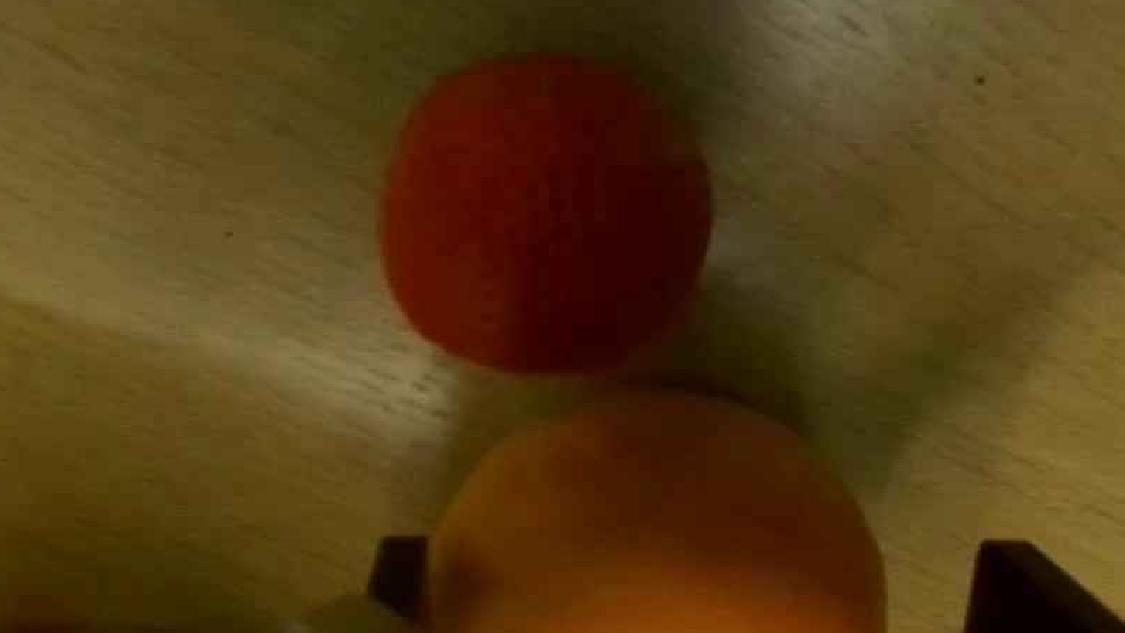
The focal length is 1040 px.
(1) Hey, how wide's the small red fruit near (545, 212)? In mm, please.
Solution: That'd be about 44mm.
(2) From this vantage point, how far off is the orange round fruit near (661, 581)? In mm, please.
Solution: The orange round fruit near (661, 581) sits about 142mm away.
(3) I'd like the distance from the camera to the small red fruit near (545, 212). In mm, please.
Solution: I'd estimate 124mm.
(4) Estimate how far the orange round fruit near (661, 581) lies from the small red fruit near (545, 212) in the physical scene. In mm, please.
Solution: Roughly 53mm in a straight line.
